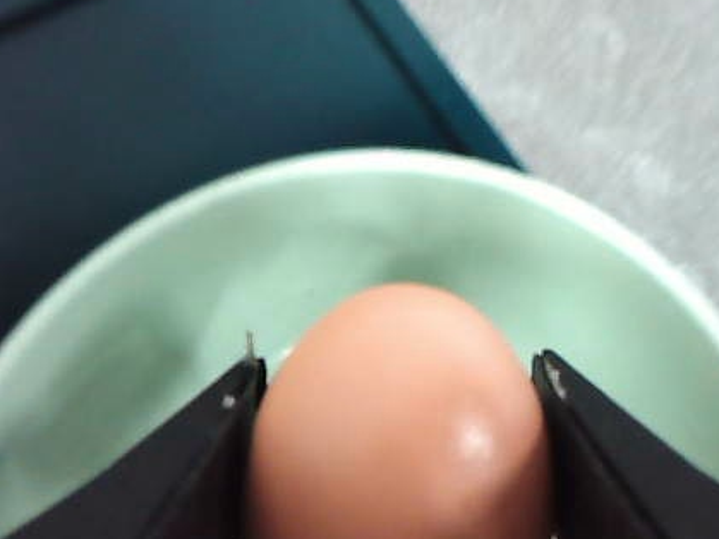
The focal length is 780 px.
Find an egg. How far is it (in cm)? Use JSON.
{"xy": [400, 479], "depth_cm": 9.3}
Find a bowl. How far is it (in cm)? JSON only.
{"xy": [263, 248], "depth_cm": 13.9}
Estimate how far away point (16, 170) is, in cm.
17.8
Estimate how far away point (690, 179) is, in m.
0.215
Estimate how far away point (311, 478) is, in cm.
9.5
